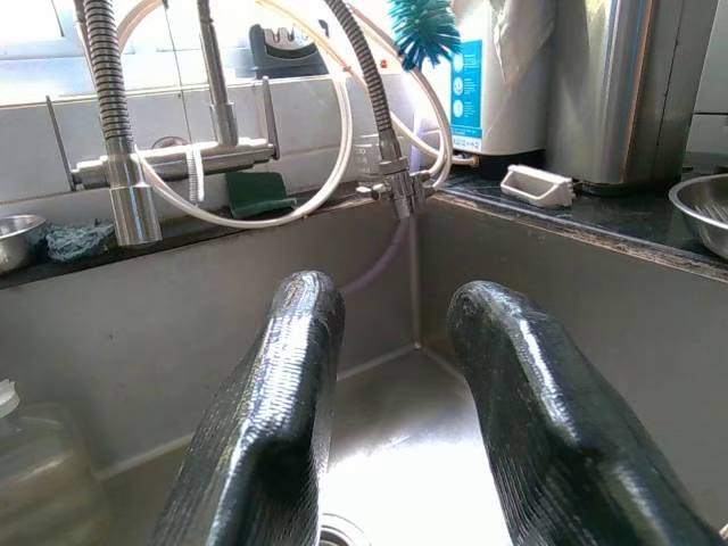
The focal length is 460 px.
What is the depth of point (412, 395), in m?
0.563
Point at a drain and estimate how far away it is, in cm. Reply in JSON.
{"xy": [347, 529], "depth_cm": 40.9}
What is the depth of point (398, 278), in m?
0.588
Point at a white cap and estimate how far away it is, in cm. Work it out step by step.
Pixel: (8, 397)
Endpoints: (9, 381), (9, 413)
Span in pixels = 413 − 381 = 32 px
Physical span ≈ 2.4 cm
Distance = focal length × physical span ÷ span in pixels = 460 × 2.4 ÷ 32 = 34.5 cm
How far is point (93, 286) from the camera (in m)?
0.407
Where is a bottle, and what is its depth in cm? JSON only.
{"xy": [51, 497], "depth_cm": 37.8}
